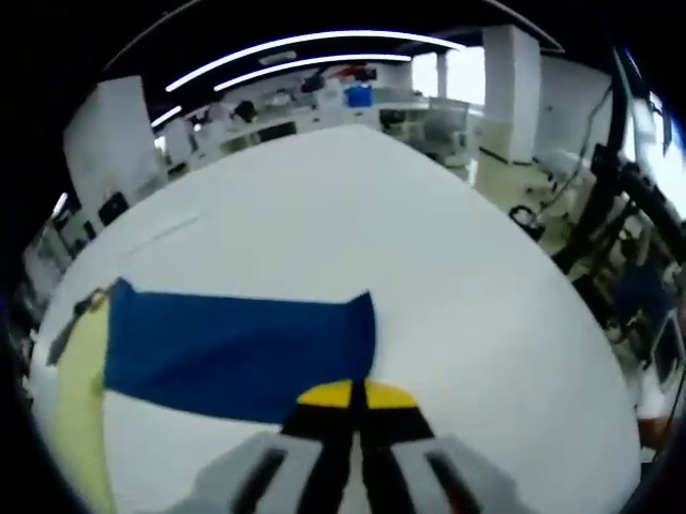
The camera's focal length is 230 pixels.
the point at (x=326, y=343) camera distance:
14.3 centimeters
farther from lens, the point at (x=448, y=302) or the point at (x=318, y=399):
the point at (x=448, y=302)
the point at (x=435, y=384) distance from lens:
11.7 centimeters
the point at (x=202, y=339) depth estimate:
14.6 centimeters
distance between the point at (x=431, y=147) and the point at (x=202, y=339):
220.7 centimeters
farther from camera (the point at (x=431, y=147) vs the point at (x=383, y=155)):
the point at (x=431, y=147)
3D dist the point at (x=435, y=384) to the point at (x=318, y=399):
7.2 centimeters
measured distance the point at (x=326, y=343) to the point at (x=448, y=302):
9.3 centimeters
